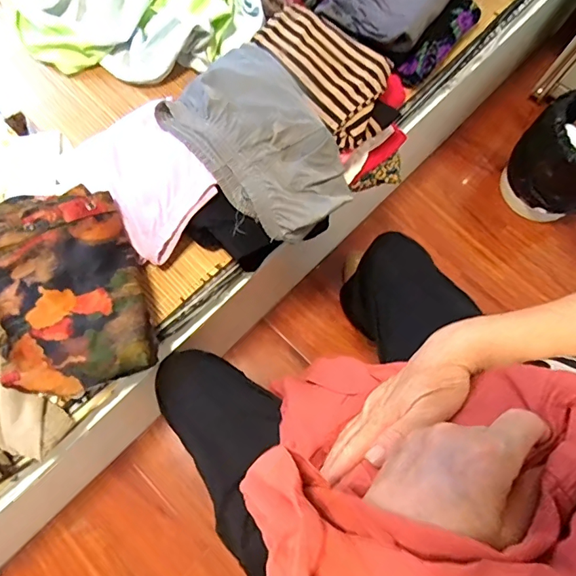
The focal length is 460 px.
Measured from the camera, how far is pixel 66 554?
946mm

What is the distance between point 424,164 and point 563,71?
42.9cm

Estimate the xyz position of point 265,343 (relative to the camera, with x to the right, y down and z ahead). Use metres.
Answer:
(-0.056, 0.134, 1.106)

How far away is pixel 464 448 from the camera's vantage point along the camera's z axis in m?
0.240

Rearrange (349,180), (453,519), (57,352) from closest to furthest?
1. (453,519)
2. (57,352)
3. (349,180)

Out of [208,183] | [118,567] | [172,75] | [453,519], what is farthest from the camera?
[118,567]

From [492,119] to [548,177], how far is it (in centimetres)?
39.2

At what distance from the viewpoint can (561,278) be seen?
125.7 cm

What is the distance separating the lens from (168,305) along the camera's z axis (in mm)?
711

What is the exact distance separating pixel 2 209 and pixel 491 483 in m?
0.659

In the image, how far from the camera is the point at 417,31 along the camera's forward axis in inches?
30.96

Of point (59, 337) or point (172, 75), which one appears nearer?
point (59, 337)

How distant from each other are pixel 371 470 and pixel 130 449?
2.778ft

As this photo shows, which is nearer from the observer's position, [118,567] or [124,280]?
[124,280]

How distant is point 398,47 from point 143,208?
495 mm

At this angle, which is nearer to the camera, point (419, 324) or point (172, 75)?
point (419, 324)

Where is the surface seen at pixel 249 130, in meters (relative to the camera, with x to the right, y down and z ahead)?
(-0.056, -0.228, 0.674)

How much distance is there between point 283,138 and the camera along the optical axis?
67.1 centimetres

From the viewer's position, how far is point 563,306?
38.6 cm

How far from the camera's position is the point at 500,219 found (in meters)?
1.271

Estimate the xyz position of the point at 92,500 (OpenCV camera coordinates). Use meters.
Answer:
(-0.432, 0.470, 0.988)

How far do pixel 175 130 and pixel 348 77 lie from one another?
10.44 inches

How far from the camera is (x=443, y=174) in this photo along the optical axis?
1318 millimetres
